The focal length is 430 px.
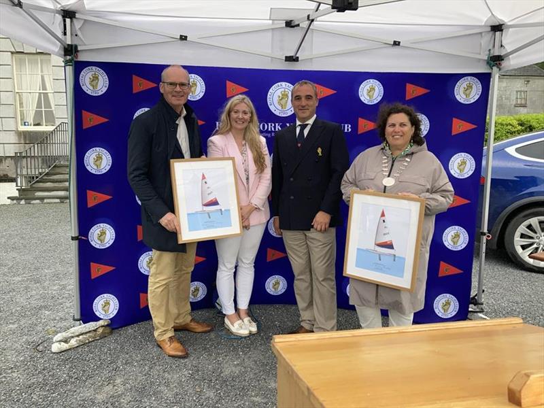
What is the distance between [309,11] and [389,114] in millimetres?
1326

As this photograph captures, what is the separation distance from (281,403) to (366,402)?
534mm

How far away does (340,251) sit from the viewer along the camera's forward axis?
4.29 metres

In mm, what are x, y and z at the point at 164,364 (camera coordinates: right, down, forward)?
(-807, 1200, 3229)

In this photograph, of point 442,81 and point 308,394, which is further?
point 442,81

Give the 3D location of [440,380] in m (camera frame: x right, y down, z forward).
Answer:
(0.48, 0.51, 1.24)

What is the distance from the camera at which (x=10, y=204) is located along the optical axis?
10609 mm

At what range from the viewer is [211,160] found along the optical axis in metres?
3.20

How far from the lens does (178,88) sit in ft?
10.3

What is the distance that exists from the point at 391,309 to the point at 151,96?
2593 millimetres

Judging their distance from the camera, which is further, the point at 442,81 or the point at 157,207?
the point at 442,81

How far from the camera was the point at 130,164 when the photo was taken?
3.06m

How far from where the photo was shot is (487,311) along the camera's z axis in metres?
4.35

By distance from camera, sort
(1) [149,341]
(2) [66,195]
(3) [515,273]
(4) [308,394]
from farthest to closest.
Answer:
(2) [66,195], (3) [515,273], (1) [149,341], (4) [308,394]

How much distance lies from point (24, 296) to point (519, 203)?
5881 millimetres

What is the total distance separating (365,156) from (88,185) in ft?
7.52

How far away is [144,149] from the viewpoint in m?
3.05

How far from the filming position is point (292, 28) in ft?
12.1

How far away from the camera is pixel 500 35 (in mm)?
3756

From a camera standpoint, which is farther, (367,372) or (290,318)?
(290,318)

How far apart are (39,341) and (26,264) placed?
254 cm

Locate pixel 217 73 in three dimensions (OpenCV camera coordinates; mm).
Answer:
(-488, -1175, 3889)

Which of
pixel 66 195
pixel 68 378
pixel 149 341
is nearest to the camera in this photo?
pixel 68 378
